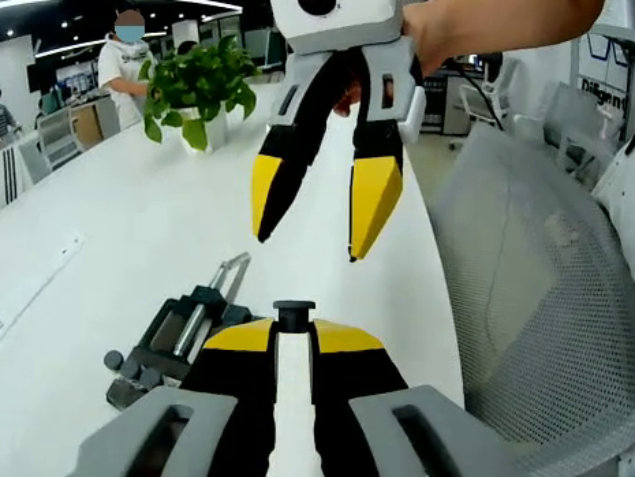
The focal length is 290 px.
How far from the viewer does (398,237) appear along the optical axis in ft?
1.30

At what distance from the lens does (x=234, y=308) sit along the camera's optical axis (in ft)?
0.93

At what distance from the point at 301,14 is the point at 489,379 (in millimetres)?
328

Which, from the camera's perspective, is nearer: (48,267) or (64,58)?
(48,267)

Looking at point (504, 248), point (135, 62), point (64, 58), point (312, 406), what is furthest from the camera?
point (64, 58)

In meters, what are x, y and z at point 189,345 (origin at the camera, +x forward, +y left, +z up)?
(0.233, 0.113, -0.101)

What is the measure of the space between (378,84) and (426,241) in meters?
0.29

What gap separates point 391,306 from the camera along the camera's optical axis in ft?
1.00

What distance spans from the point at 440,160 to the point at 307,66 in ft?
7.91

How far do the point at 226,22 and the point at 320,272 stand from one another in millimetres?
6547

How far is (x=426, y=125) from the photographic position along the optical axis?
2776 millimetres

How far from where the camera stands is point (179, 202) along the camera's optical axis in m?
0.50

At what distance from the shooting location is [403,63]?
13.5 cm

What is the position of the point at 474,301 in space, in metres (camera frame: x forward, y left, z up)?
(0.288, -0.178, -0.076)

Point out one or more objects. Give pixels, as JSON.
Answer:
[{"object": "mesh chair", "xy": [538, 289]}]

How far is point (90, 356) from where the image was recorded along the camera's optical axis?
0.23m

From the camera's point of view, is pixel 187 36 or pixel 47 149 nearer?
pixel 47 149

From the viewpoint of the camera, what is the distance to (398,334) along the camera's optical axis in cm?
27.6
